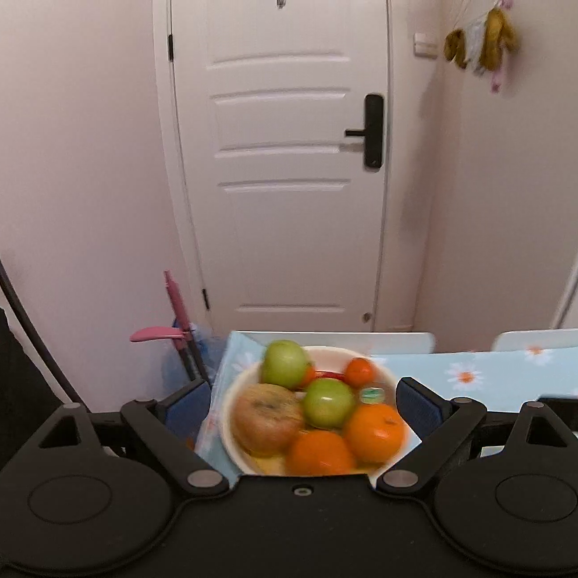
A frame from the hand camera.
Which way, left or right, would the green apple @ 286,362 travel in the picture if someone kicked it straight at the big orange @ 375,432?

right

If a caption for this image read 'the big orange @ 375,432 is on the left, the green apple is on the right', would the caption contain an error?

yes

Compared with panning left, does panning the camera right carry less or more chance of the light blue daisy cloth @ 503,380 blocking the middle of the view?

more

